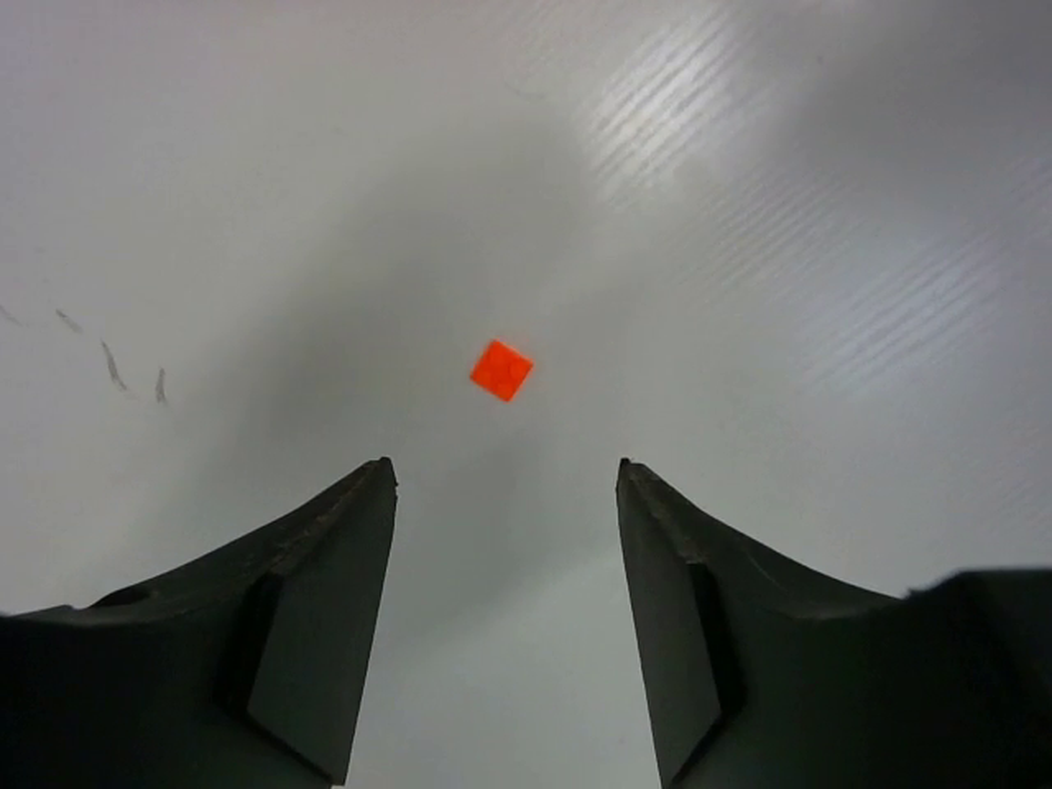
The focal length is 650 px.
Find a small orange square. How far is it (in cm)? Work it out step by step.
Position in the image: (502, 369)
Edge pixels: (480, 357), (522, 383)
Size in the image = √((522 - 480)² + (383 - 357)²) = 49 px
Physical size ≈ 1.7 cm
Depth = focal length · physical size / size in the image = 650 · 1.7 / 49 = 22.6 cm
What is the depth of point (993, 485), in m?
0.23
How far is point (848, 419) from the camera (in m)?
0.22
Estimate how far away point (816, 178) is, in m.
0.20
